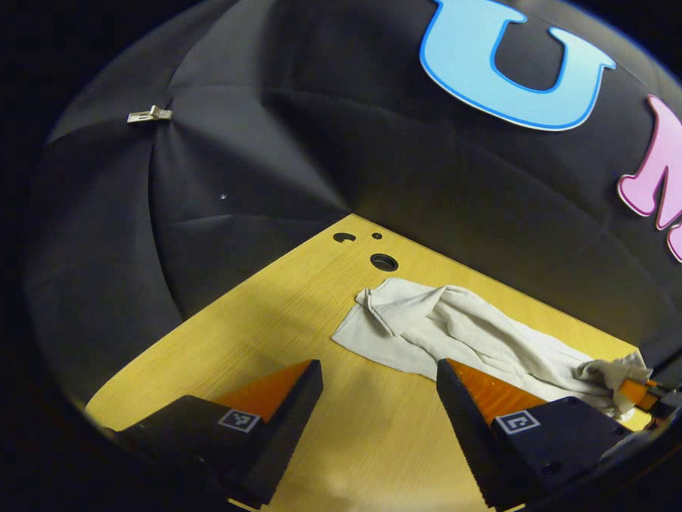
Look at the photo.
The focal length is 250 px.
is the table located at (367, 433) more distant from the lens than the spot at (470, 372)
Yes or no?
yes

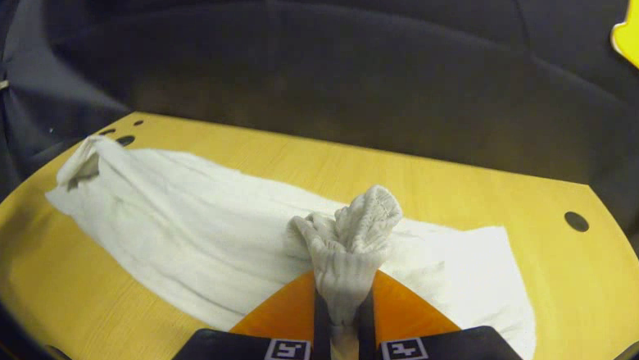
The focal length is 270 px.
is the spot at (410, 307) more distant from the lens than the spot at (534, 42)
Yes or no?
no

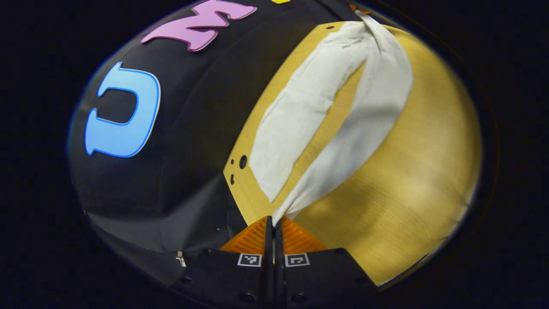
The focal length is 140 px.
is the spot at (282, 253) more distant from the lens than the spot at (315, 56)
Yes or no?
no

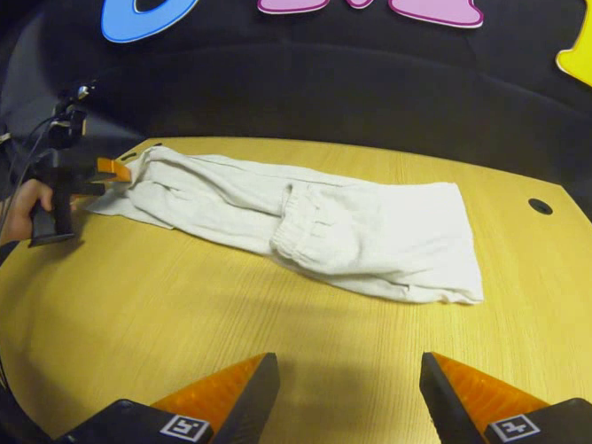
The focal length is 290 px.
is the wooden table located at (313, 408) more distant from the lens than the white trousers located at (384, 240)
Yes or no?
no

